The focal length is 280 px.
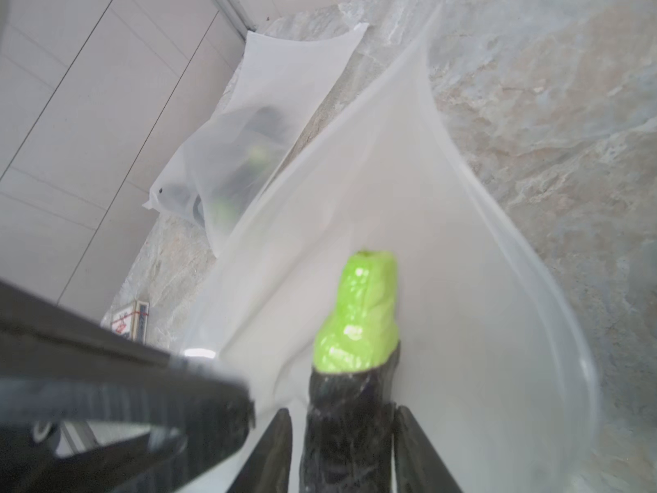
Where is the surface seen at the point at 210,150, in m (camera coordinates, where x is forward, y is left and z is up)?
(0.403, 0.164, 0.124)

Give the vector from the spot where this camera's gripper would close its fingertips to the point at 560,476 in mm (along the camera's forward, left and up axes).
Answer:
(68, -142, -79)

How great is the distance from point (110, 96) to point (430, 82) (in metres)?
0.521

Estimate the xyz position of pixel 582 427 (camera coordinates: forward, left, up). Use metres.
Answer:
(0.163, -0.163, -0.108)

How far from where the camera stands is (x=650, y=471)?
5.67 inches

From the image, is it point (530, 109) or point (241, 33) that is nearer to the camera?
point (530, 109)

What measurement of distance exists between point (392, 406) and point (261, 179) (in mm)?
325

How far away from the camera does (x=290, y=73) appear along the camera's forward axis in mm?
458

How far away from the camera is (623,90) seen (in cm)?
22.1

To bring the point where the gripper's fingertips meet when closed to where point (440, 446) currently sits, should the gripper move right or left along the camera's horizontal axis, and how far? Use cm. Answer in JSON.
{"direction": "right", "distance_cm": 7.7}

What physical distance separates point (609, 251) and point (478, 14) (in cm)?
28.0

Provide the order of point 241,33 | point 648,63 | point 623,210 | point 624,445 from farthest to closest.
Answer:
1. point 241,33
2. point 648,63
3. point 623,210
4. point 624,445

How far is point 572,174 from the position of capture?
0.712 ft

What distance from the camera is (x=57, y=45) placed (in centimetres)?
44.5

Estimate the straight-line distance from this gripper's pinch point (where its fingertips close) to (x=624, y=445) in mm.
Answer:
192

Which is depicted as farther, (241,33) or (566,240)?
(241,33)

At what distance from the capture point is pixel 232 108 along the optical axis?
0.523 meters

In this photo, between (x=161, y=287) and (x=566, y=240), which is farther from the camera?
(x=161, y=287)

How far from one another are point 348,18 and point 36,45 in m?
0.448

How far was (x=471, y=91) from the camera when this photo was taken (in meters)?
0.289

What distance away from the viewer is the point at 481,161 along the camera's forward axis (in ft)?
0.849

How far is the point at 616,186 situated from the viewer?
0.200 metres

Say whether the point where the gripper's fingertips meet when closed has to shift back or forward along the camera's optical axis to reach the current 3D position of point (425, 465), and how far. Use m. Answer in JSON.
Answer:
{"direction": "back", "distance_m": 0.029}

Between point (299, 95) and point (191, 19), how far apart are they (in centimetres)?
31.7

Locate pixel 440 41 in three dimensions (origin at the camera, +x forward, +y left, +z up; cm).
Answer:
(33.3, -13.3, 22.6)

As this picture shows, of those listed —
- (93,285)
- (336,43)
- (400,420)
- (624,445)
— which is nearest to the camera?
(400,420)

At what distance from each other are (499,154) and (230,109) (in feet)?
1.503
